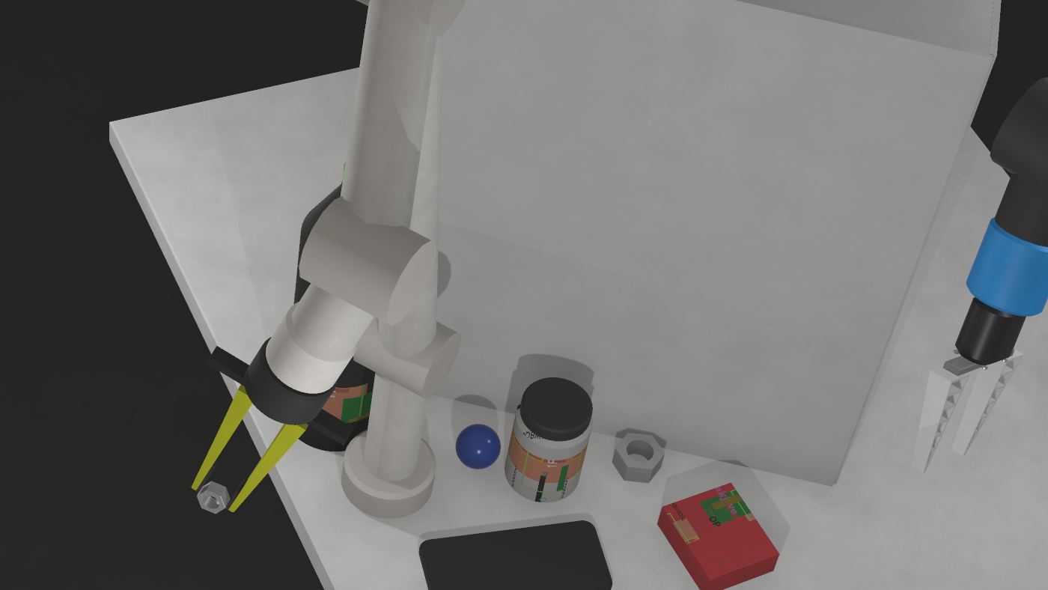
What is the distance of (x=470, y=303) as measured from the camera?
2119 millimetres

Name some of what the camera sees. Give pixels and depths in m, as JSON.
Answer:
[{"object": "nut", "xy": [641, 448], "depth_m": 2.196}, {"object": "box", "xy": [718, 538], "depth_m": 2.118}]

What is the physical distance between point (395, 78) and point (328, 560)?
627mm

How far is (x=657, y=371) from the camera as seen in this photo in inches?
84.19

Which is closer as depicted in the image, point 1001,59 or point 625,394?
point 625,394

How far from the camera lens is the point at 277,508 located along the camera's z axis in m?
3.030

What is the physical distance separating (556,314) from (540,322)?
19mm

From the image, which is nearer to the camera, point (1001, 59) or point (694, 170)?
point (694, 170)

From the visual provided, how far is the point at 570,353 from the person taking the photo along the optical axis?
7.028 ft

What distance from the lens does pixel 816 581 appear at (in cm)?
213.6

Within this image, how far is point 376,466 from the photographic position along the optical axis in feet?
6.864

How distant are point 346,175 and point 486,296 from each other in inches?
21.37

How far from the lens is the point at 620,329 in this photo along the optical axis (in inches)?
82.96

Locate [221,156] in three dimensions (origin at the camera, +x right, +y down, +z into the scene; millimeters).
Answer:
(-292, -134, 2379)

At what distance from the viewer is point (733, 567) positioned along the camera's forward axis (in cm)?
210.0

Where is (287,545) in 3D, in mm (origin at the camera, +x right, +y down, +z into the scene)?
(-288, 305, 2995)

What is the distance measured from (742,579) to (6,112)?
5.440ft

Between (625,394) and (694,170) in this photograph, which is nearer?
(694,170)
